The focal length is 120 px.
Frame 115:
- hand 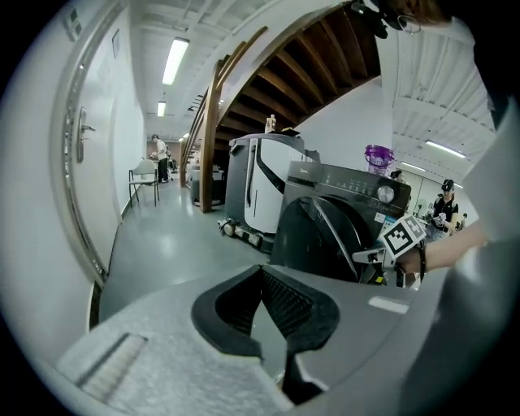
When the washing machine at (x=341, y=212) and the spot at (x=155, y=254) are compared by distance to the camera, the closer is the washing machine at (x=341, y=212).
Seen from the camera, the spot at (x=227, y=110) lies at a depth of 4.2 feet.
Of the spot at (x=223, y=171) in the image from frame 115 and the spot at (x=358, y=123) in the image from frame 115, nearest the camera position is the spot at (x=358, y=123) in the image from frame 115.
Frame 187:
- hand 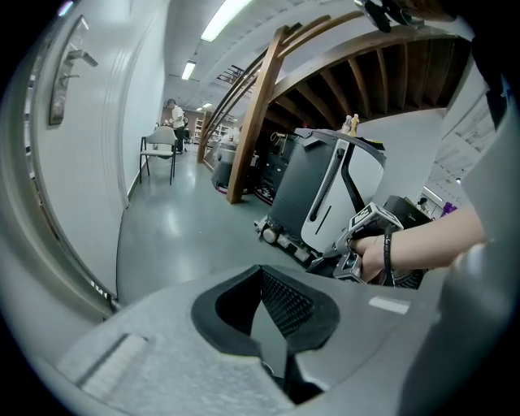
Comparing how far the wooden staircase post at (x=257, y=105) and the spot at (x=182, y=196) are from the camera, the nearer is the wooden staircase post at (x=257, y=105).
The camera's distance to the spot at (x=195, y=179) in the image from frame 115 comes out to 6.2 feet.
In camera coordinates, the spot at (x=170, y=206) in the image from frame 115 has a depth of 6.2 feet.
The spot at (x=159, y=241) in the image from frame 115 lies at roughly 3.4 feet from the camera.
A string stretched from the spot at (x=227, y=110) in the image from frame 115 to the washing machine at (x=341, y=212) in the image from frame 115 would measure 5.4 feet.
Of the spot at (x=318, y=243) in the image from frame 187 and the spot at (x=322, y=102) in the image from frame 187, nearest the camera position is the spot at (x=318, y=243) in the image from frame 187.
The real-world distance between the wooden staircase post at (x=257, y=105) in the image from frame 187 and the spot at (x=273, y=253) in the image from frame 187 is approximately 4.8 feet.
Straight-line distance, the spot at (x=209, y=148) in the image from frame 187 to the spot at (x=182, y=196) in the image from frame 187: 6.0 feet.
